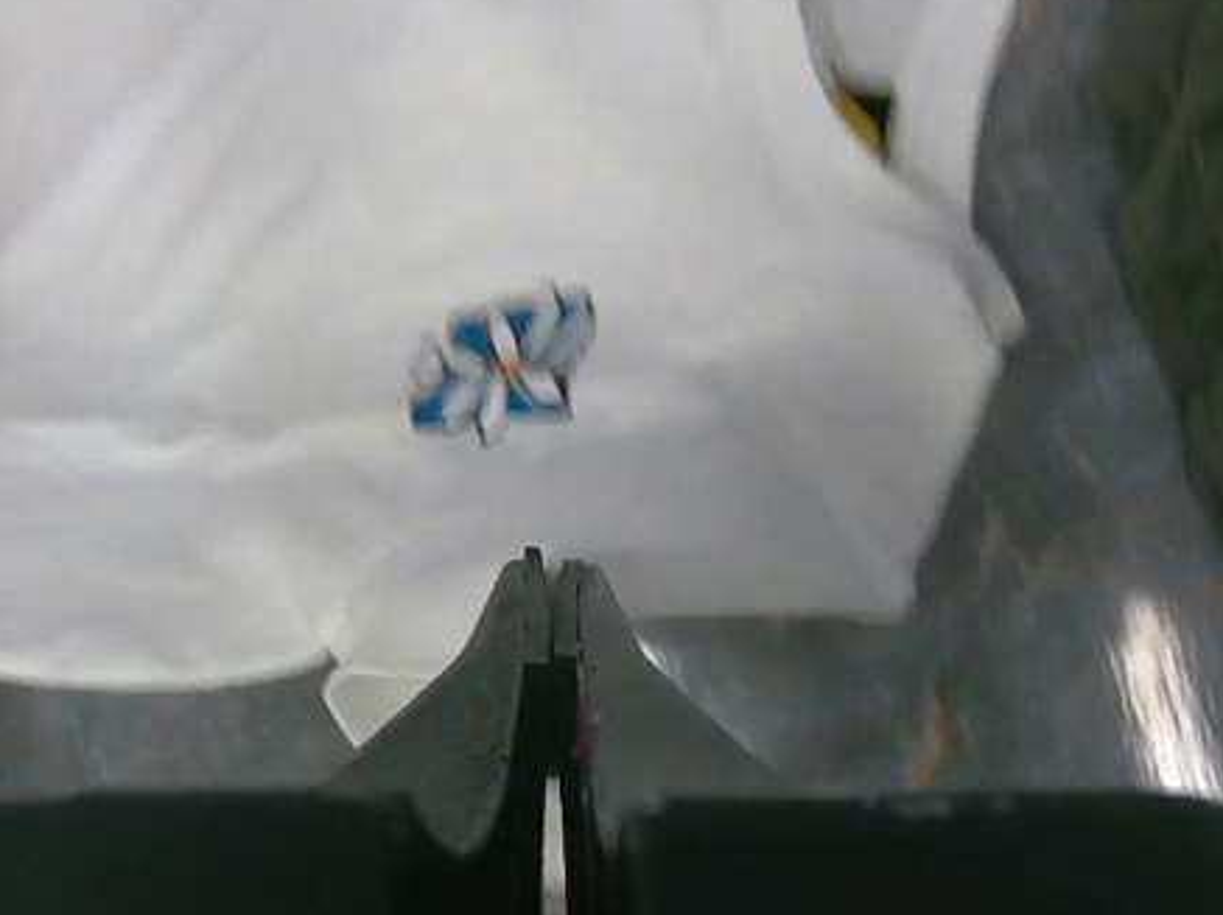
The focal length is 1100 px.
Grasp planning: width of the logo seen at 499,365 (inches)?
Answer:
2.0 in
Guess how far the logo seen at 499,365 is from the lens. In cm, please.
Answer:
47.2 cm
